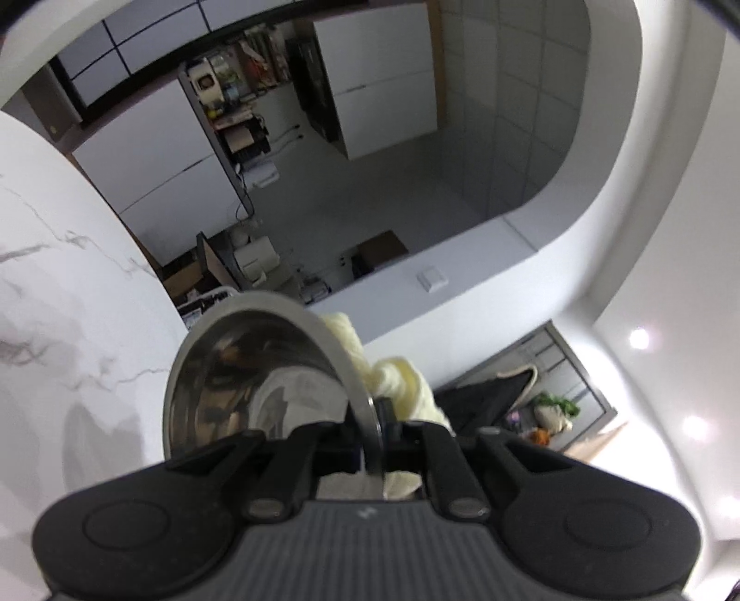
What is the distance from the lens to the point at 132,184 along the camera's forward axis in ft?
4.37

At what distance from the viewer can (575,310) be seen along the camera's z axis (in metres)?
1.84

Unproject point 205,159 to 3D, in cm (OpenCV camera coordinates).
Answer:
(-81.7, -86.4, 144.8)

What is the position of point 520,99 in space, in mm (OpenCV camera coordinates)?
(839, -1247, 1405)

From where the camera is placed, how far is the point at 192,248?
1.89 meters

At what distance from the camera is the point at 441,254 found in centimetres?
131.7

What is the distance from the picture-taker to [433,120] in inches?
79.37

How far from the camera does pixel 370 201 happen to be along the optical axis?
2619 mm

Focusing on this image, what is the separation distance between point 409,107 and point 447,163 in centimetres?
66.1

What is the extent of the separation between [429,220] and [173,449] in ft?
8.42

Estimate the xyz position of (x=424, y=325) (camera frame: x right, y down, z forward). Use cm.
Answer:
(21.8, -1.4, 125.3)

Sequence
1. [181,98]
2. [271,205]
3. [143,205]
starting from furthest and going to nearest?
[271,205] → [143,205] → [181,98]

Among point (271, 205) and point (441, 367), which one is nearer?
point (441, 367)

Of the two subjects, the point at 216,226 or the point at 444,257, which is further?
the point at 216,226

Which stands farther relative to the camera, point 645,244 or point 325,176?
point 325,176

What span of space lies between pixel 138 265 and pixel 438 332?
1.16 metres

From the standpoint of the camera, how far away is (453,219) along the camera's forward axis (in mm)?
2467

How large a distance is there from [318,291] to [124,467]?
113.39 inches

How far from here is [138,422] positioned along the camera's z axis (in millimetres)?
214

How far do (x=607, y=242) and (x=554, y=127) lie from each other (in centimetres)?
66.7

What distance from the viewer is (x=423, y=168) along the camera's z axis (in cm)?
271.2

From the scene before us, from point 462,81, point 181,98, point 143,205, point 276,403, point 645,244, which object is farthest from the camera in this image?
point 462,81

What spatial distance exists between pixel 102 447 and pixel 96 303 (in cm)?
12.7
